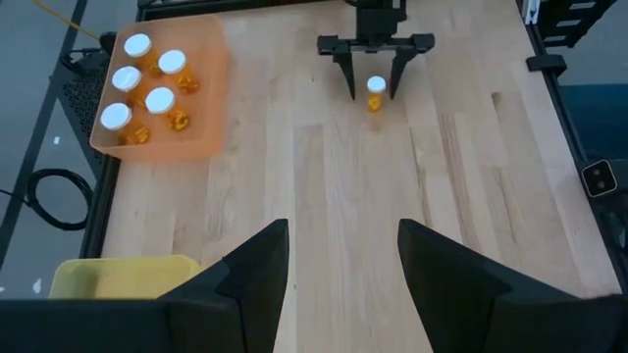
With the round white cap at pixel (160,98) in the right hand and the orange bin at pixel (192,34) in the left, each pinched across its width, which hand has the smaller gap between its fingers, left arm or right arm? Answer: right arm
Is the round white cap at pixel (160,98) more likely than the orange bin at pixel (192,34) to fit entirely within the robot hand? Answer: yes
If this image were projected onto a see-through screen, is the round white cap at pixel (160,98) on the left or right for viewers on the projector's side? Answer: left
